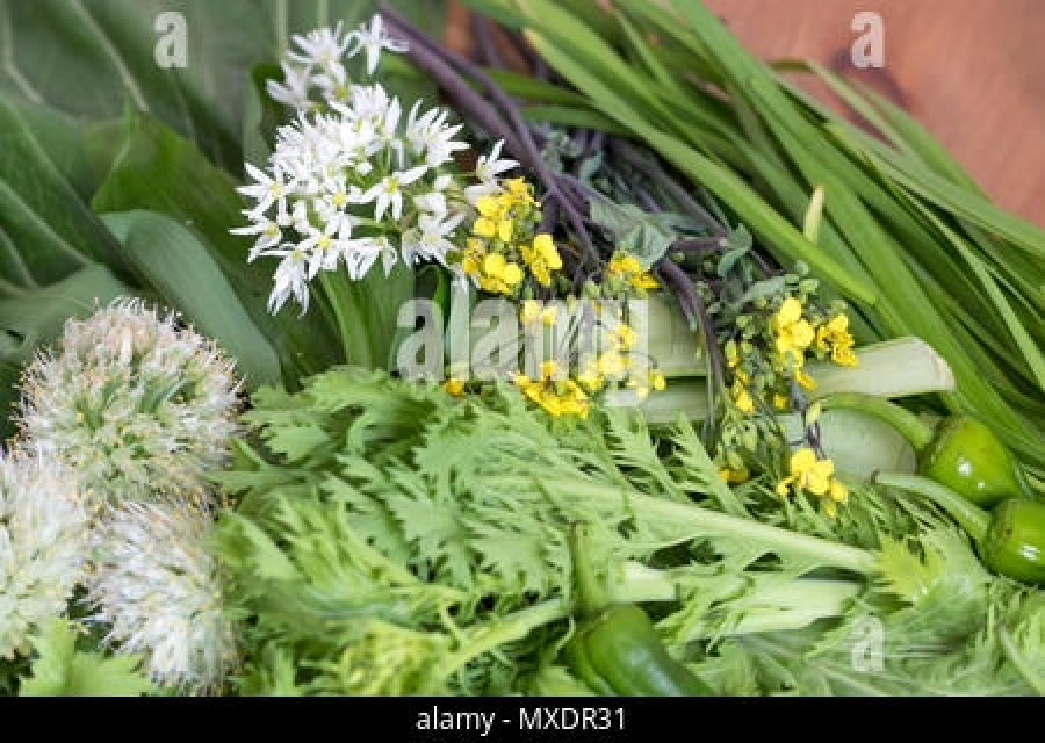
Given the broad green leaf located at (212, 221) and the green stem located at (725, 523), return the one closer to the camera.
green stem
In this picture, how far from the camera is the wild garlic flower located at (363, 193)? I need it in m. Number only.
0.287
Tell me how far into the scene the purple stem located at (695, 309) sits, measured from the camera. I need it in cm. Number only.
29.6
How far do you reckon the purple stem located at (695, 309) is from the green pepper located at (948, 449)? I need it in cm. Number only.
6.8
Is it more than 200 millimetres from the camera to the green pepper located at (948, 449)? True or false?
True.
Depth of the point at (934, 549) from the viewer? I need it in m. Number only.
0.290
